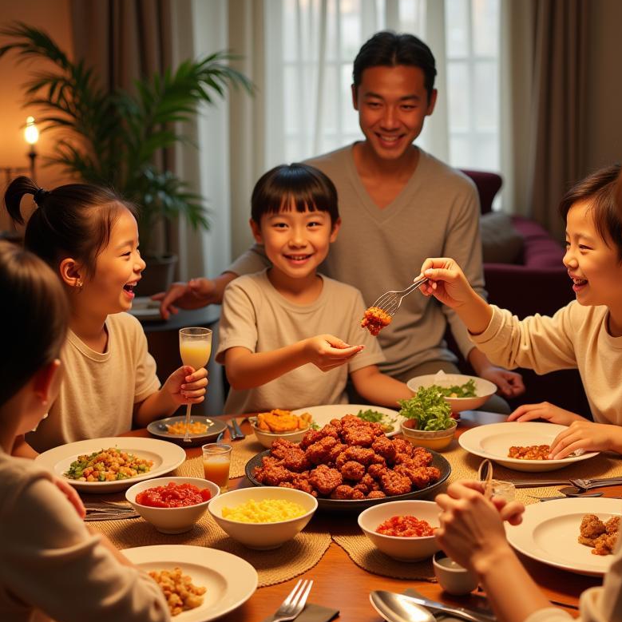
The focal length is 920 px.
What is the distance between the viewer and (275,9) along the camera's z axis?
6.72m

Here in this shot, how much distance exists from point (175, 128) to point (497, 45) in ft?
7.80

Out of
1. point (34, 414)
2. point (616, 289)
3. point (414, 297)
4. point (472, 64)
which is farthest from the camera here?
point (472, 64)

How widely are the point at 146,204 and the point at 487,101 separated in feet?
8.72

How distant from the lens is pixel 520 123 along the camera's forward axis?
6576mm

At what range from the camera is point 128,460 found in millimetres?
1962

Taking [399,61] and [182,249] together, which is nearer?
[399,61]

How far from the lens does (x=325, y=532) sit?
170 cm

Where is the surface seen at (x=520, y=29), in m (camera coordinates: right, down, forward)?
(1.49, -1.99, 6.48)

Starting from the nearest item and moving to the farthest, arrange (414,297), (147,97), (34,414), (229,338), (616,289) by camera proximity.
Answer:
(34,414), (616,289), (229,338), (414,297), (147,97)

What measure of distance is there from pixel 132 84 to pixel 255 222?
3.81 meters

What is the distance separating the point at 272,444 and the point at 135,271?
2.12 feet

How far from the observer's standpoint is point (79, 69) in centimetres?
553

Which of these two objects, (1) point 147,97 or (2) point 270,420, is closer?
(2) point 270,420

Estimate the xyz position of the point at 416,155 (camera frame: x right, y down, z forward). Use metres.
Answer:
(0.37, -0.55, 3.25)

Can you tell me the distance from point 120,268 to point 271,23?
4.86m

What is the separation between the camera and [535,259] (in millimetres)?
4567

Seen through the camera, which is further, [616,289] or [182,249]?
[182,249]

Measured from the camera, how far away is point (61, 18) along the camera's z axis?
6.61 meters

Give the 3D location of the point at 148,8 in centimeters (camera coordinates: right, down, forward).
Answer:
(-108, -202, 622)

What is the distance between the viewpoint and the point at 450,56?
21.7 ft

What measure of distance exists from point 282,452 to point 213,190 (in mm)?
5155

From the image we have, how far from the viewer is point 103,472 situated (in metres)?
1.88
